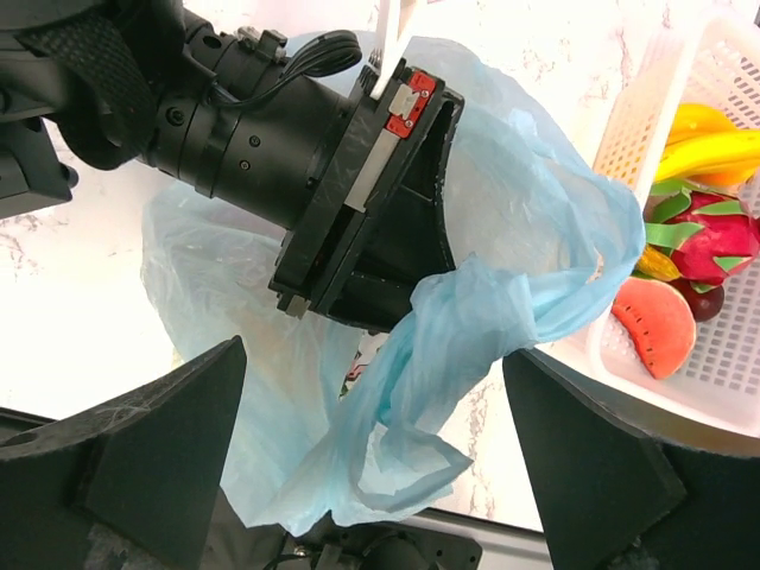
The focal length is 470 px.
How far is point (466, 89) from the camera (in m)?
0.237
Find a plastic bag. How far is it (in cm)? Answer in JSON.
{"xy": [520, 151], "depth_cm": 18.6}
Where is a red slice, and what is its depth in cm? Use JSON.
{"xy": [653, 311], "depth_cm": 48.4}
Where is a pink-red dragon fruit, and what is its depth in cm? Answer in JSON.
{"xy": [716, 244], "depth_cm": 43.2}
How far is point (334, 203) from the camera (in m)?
0.156
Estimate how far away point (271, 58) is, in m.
0.158
